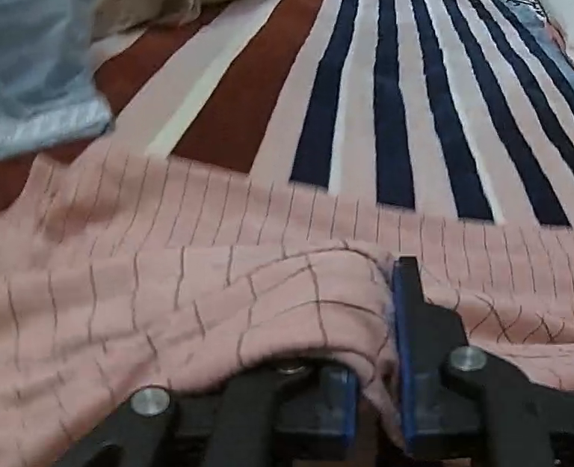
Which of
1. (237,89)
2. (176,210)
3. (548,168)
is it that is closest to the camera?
(176,210)

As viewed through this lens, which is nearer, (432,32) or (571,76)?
(571,76)

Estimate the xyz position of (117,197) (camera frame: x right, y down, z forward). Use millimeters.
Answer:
(-120, -21, 309)

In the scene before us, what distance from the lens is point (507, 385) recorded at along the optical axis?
69mm

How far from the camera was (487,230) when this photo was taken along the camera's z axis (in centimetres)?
31.5

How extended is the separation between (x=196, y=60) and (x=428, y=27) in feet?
1.390

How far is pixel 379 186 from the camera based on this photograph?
0.370m

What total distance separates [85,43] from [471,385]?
1.632ft

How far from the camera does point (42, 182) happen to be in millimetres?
306

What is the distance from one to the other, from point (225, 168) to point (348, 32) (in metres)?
0.405

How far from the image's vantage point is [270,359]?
0.288 ft

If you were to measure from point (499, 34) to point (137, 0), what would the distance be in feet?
2.039

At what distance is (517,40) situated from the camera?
0.690 m

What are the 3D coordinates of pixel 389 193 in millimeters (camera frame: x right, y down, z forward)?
(82, -32, 363)

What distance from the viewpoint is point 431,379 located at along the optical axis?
76 millimetres

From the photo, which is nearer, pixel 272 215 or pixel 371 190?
pixel 272 215

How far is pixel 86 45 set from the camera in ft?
1.441
